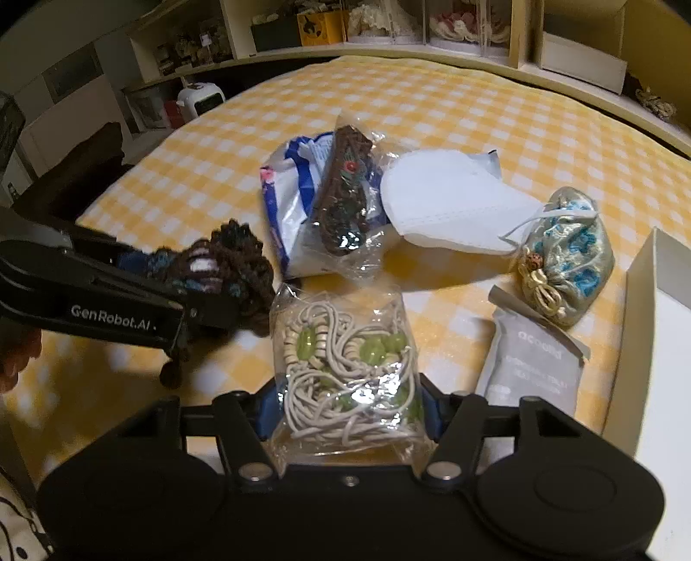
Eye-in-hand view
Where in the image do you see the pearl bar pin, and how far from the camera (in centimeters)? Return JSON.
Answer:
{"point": null, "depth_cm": null}
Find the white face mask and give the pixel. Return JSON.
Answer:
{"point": [449, 207]}
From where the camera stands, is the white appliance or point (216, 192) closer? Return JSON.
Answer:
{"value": "point (216, 192)"}
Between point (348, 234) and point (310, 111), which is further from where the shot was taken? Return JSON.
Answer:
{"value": "point (310, 111)"}
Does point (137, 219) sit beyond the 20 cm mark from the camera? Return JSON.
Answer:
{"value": true}
